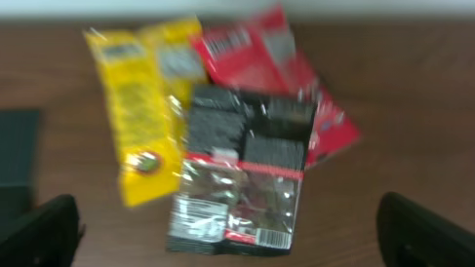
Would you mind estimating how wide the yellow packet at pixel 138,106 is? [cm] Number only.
5.7
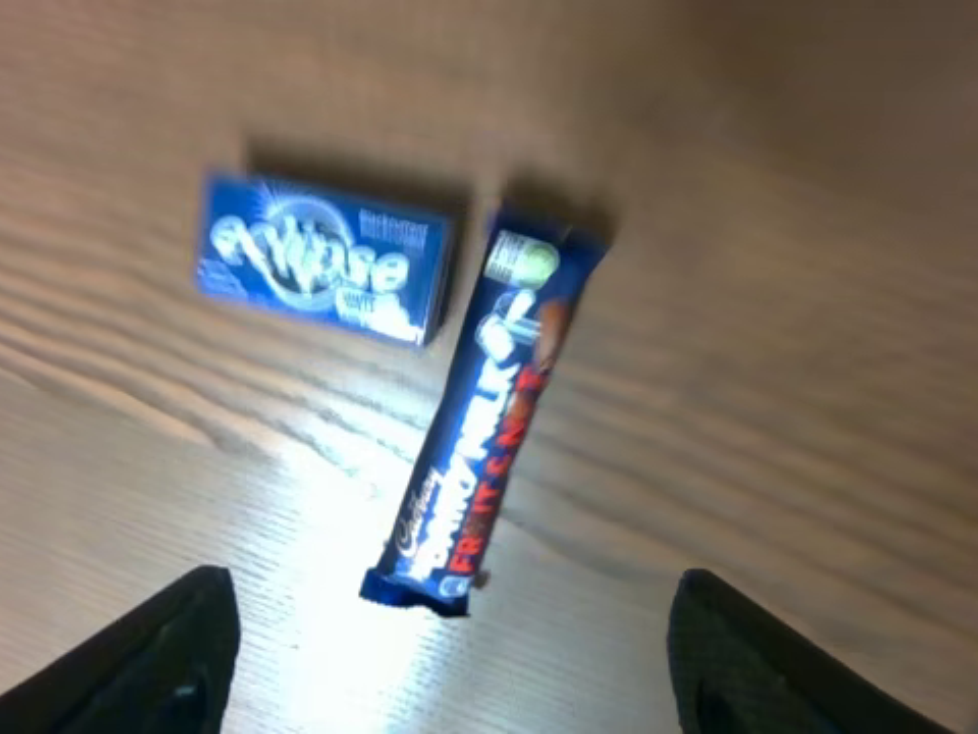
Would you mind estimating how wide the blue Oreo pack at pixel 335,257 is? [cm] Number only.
3.8
